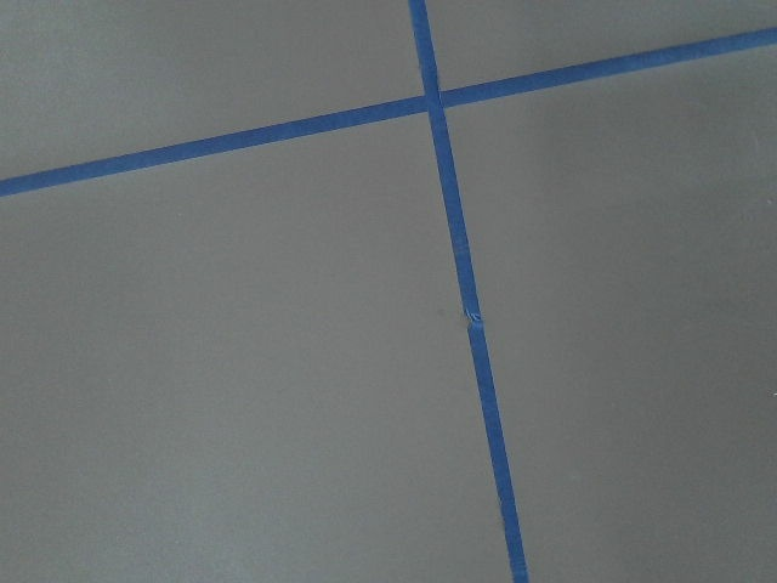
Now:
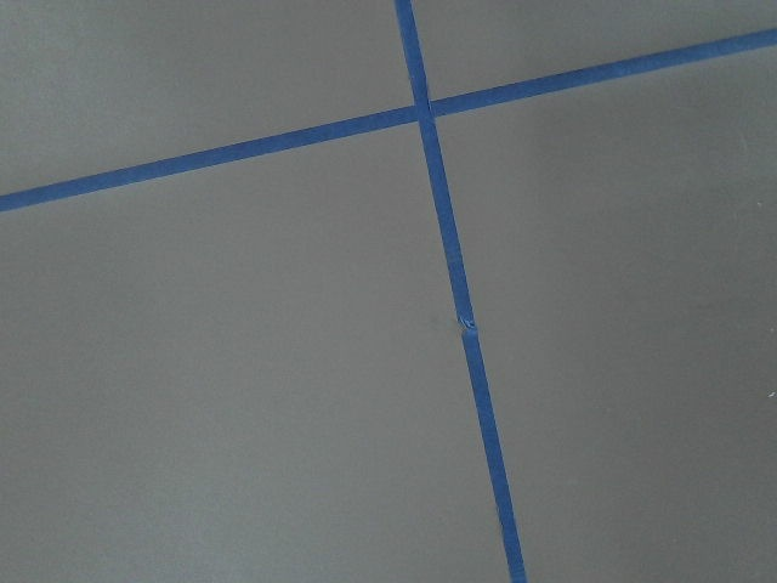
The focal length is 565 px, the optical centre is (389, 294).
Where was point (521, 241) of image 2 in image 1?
[529, 234]
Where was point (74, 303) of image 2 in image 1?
[77, 289]
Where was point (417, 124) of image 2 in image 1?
[426, 114]
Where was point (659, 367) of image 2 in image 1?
[665, 363]
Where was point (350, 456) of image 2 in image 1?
[353, 447]
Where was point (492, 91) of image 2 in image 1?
[503, 82]
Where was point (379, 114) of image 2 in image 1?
[388, 104]
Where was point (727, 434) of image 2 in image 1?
[731, 431]
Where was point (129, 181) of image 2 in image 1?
[134, 167]
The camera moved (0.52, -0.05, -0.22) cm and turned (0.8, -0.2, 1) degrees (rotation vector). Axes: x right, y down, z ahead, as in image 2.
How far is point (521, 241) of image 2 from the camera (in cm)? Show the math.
In image 1: (529, 234)
Lens distortion: small
Corrected for the turn = (529, 234) rotated by (-0.8, 0.2, -1) degrees = (530, 239)
Parallax in x = 530 - 521 = 9 px, too small to triangulate
Depth ~ 35.0 cm
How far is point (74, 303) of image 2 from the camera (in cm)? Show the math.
In image 1: (77, 289)
Lens distortion: small
Corrected for the turn = (77, 289) rotated by (-0.8, 0.2, -1) degrees = (80, 302)
Parallax in x = 80 - 74 = 6 px, too small to triangulate
Depth ~ 35.9 cm
